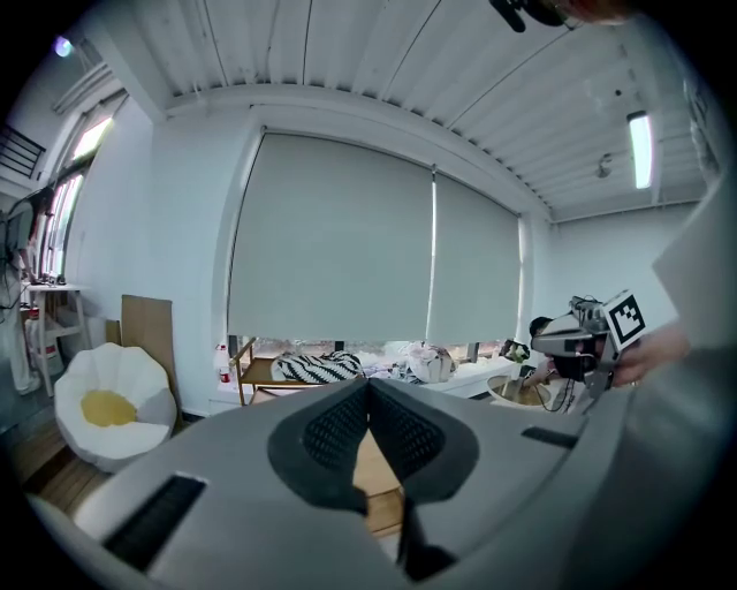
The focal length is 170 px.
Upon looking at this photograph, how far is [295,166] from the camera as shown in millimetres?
1200

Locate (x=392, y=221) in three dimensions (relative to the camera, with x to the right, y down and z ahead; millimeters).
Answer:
(211, -644, 1460)

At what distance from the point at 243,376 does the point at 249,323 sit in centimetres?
51.2

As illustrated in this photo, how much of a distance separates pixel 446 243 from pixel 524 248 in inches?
63.67

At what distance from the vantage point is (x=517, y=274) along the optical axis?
6.769 feet

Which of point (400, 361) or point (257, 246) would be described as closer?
point (257, 246)

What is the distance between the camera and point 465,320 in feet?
5.76

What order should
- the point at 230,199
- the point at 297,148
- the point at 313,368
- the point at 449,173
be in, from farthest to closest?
the point at 449,173, the point at 297,148, the point at 230,199, the point at 313,368

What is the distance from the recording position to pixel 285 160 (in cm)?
117.0

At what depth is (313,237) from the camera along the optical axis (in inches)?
50.48

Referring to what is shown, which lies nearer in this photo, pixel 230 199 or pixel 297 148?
pixel 230 199

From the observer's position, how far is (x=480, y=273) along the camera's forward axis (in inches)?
71.09

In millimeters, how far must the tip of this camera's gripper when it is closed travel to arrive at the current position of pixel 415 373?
1478

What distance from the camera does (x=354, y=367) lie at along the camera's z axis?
96.2 centimetres

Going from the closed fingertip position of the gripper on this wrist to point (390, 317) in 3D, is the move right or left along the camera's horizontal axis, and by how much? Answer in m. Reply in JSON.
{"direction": "right", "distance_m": 0.190}

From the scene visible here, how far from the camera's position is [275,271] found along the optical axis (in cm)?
121.4

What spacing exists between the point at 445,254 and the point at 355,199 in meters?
1.00

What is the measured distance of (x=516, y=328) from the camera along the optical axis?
210.6 centimetres

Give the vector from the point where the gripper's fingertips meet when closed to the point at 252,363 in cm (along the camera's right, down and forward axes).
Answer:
(-72.8, 37.6, 82.3)

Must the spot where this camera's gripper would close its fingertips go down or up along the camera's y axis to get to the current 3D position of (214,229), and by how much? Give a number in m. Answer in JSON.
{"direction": "up", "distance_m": 0.486}

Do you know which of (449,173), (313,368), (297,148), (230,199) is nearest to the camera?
(313,368)

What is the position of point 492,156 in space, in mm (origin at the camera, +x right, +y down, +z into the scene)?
(1474, -1651, 1478)

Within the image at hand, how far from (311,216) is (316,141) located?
75.6cm

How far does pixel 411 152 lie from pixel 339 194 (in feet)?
2.94

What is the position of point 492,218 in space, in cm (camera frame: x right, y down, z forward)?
(160.2, -99.0, 186.7)

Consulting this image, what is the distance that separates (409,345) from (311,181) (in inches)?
67.16

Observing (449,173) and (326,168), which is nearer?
(326,168)
